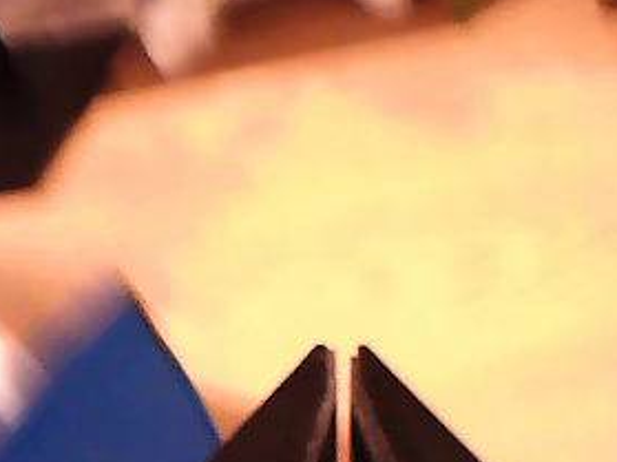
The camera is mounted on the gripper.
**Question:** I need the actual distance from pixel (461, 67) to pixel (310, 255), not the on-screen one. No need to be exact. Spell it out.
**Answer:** fifteen centimetres

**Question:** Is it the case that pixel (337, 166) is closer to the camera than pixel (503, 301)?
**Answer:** nope

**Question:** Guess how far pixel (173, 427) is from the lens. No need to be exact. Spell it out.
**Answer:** twenty-six centimetres

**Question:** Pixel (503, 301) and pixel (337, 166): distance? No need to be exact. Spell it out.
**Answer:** thirteen centimetres

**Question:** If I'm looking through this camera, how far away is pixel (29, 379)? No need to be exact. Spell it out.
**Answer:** twenty-two centimetres

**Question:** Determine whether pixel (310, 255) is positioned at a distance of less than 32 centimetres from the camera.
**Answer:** nope

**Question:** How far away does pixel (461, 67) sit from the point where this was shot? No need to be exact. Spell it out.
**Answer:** fifty-one centimetres

